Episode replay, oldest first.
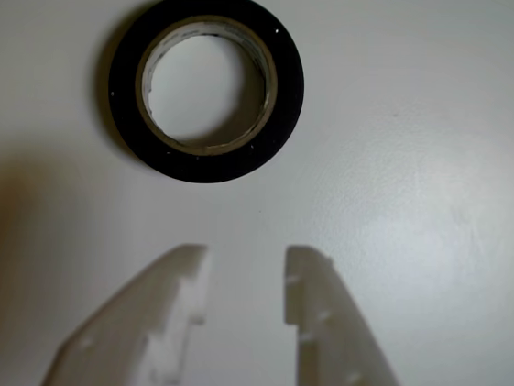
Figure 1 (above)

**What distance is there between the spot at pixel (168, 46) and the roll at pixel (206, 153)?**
Best guess: 83 millimetres.

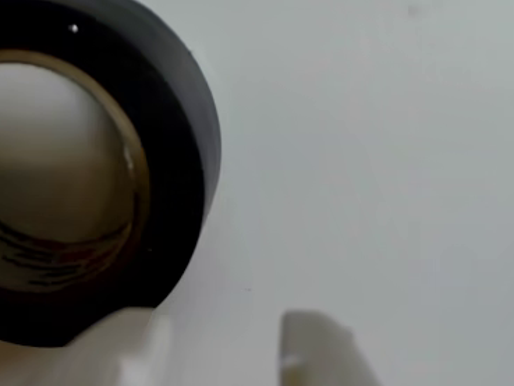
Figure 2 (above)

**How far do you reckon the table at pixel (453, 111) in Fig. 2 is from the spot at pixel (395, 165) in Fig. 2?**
It comes to 25 millimetres.

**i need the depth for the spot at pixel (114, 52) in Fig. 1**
Maybe 155 millimetres.

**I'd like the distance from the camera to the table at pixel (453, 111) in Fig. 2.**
It's roughly 130 millimetres from the lens.

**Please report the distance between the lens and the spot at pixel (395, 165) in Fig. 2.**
About 131 millimetres.

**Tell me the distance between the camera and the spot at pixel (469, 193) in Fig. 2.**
Approximately 135 millimetres.

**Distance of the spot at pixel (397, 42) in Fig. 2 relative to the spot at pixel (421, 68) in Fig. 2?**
Straight line: 12 millimetres.

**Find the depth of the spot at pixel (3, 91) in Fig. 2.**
I'd say 112 millimetres.

